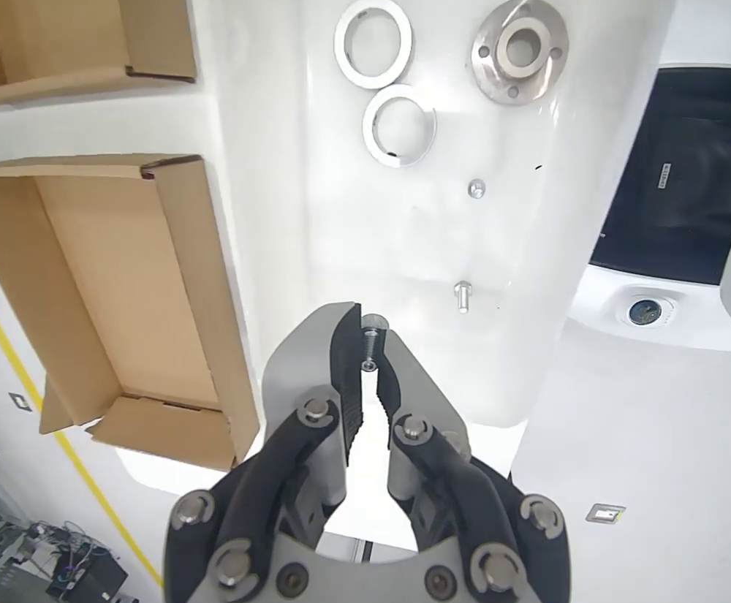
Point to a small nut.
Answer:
[474, 187]

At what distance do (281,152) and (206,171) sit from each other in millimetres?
71

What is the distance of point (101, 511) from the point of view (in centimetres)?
221.2

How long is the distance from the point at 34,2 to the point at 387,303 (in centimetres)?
37.8

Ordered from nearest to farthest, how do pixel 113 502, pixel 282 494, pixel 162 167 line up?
1. pixel 282 494
2. pixel 162 167
3. pixel 113 502

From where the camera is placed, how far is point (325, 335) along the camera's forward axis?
11.3 cm

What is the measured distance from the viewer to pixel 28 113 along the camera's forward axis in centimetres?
31.3

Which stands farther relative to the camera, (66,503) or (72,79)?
(66,503)

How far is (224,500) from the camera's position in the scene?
7.3cm

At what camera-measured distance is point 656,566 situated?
1.379 metres

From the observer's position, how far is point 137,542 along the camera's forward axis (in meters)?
2.375

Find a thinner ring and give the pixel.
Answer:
[399,124]

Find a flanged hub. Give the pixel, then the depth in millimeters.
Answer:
(518, 50), 208 millimeters

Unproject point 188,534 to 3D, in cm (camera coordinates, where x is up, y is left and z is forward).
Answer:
(-4.6, 3.6, 6.4)

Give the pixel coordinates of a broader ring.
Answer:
(371, 36)

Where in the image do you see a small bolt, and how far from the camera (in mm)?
[368, 343], 131 mm

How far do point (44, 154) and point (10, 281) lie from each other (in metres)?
0.132

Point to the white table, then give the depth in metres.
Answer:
(262,55), 0.256 metres

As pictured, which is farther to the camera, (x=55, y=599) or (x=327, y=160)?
(x=55, y=599)

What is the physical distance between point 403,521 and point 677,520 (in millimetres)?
1535

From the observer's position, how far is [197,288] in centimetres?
29.3

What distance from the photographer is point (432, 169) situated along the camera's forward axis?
264 millimetres

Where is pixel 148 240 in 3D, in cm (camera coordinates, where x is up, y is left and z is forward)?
(6.0, 21.2, 34.3)
